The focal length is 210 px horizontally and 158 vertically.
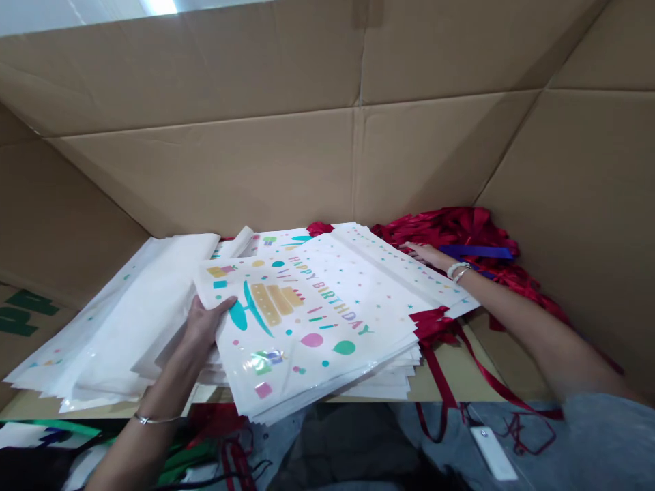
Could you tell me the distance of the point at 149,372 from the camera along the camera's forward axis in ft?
1.021

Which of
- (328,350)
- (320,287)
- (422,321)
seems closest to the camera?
(328,350)

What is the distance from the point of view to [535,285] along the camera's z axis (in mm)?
503

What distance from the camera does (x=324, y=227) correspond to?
2.225ft

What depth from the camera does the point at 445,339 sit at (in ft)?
1.333

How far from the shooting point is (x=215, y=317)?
1.238ft

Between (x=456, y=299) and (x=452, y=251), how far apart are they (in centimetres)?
17.7

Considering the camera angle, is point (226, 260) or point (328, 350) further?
point (226, 260)

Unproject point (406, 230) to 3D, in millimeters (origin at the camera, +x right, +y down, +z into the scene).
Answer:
(247, -64, 691)

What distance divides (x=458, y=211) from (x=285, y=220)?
526 mm

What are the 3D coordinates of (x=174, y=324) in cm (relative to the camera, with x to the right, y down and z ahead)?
(-27.9, 19.3, 37.2)

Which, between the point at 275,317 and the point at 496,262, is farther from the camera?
the point at 496,262

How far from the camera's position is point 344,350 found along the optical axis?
367 millimetres

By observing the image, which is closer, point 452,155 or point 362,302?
point 362,302

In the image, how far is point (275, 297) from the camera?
17.54 inches

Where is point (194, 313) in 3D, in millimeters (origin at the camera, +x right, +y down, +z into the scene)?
(-244, 167, 379)

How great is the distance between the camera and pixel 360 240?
626 millimetres

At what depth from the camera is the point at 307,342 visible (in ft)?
1.210

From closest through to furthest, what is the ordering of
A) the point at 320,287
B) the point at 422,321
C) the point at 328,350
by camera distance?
the point at 328,350 → the point at 422,321 → the point at 320,287

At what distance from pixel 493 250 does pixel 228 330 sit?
0.634 m

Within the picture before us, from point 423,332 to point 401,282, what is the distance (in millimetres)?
136

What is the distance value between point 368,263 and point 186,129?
0.600m

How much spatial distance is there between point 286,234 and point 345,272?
0.302 m
